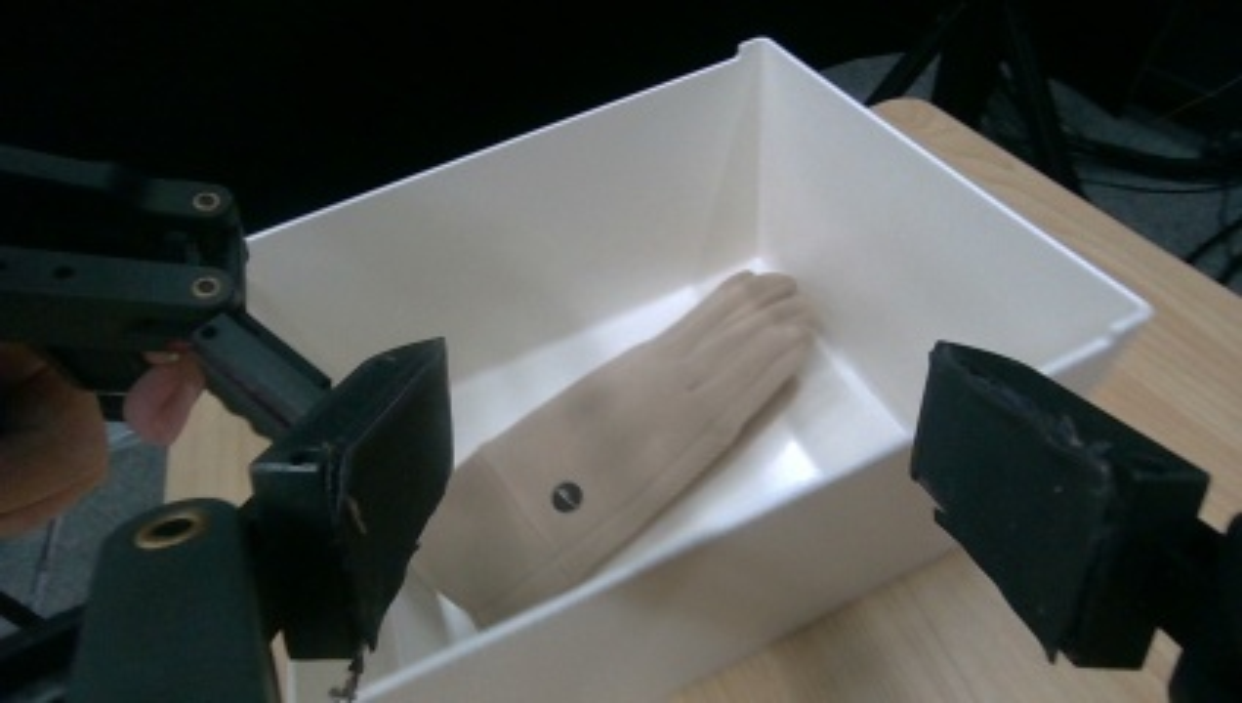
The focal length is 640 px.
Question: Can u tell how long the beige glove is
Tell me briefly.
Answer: The estimated length of the beige glove is 0.234 m.

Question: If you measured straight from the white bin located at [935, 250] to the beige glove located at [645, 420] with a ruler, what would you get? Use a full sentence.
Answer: The straight-line distance between the white bin and the beige glove is 0.151 m.

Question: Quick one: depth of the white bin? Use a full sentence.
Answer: In this image, the depth of the white bin is roughly 0.250 m.

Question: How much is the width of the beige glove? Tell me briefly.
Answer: In reality, the beige glove is 0.080 m wide.

